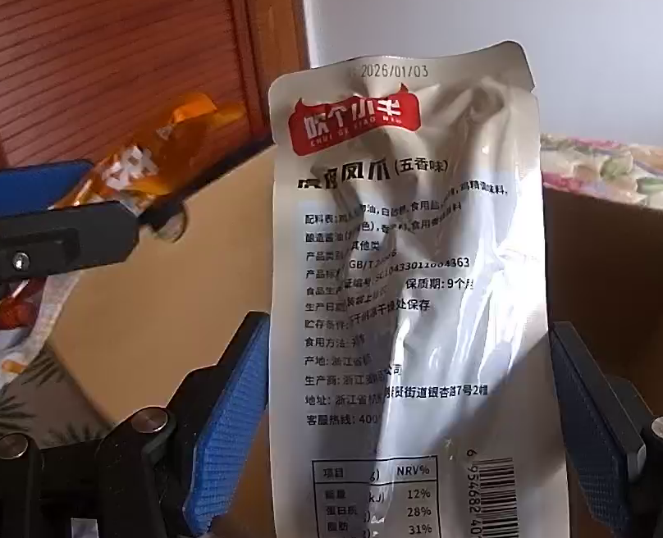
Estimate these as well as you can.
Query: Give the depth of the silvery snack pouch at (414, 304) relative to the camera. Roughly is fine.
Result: Seen from the camera, the silvery snack pouch at (414, 304) lies at a depth of 10cm.
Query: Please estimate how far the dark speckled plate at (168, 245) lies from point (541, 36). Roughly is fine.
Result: No dark speckled plate in view, so I can't say.
